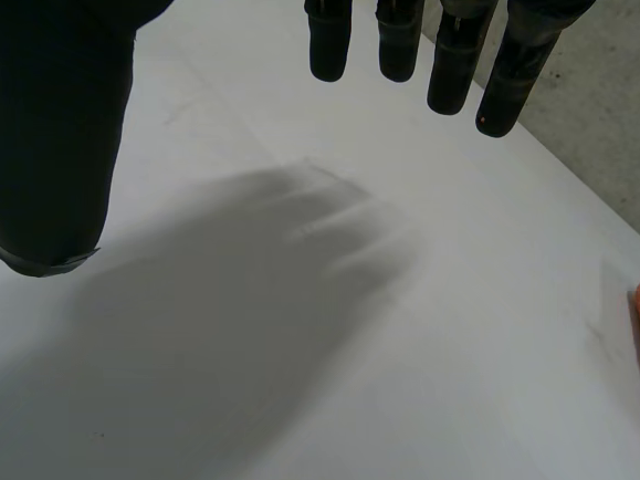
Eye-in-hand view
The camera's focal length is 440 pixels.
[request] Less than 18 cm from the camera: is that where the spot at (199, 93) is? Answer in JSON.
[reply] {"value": false}
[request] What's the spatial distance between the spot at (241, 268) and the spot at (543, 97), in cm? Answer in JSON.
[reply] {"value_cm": 61.7}
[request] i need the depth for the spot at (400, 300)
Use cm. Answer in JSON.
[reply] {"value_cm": 21.5}
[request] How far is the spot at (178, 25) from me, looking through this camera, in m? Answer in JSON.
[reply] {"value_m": 0.273}
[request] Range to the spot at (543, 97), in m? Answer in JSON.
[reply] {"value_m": 0.629}
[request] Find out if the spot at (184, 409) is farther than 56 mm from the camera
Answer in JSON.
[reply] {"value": true}
